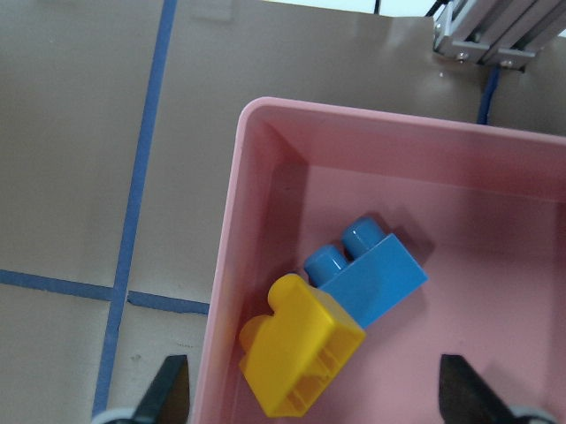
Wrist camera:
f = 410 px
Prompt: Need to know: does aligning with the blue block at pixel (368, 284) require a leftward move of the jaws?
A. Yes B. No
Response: B.

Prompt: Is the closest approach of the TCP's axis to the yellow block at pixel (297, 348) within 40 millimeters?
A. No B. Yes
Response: B.

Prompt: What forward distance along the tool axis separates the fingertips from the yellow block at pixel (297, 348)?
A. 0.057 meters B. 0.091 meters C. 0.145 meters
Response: A.

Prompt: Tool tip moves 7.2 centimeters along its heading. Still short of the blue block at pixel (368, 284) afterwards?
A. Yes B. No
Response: A.

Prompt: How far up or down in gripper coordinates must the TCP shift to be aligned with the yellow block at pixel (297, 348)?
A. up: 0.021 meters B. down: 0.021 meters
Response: B.

